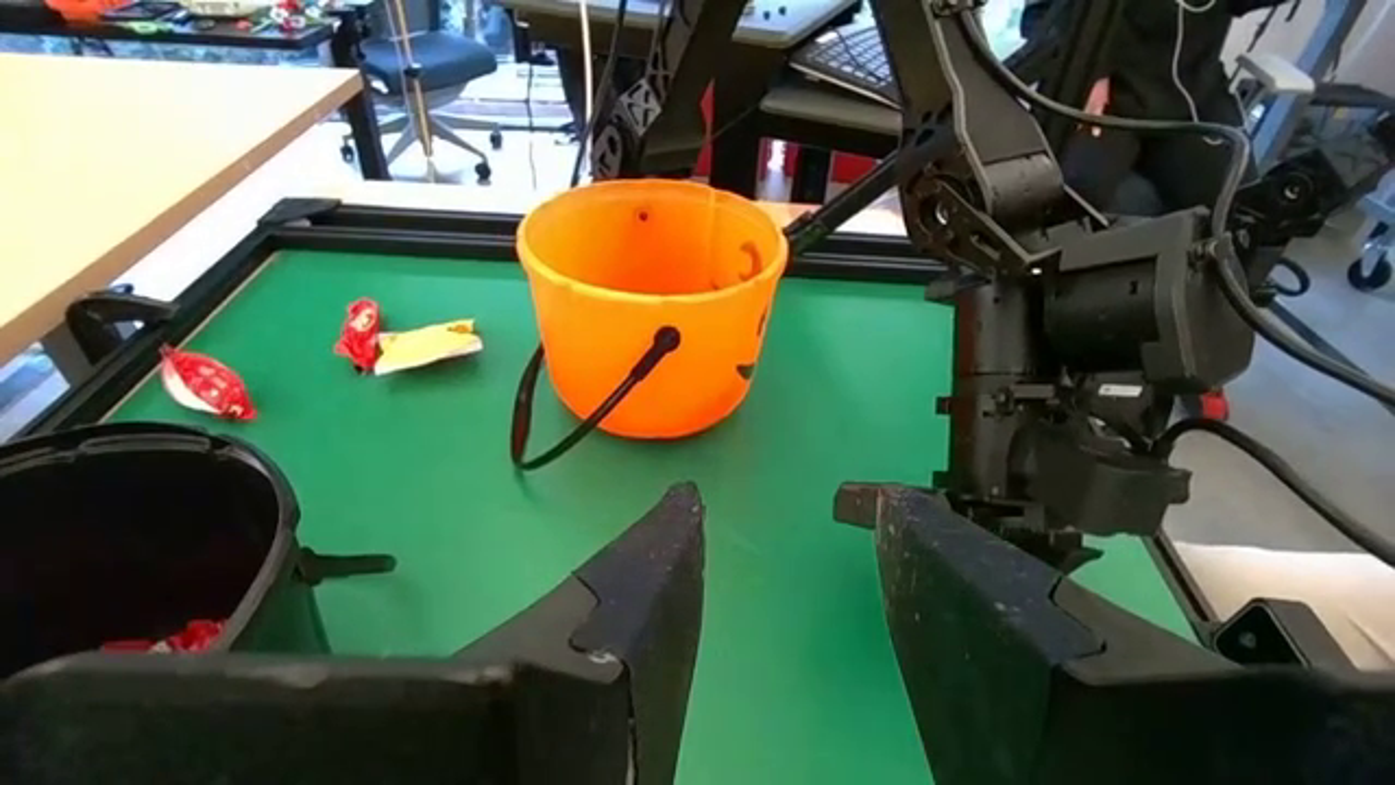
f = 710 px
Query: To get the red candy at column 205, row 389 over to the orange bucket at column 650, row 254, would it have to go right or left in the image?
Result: Right.
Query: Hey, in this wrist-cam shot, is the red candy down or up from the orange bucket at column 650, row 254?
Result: Down.
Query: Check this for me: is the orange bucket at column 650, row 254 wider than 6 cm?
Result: Yes.
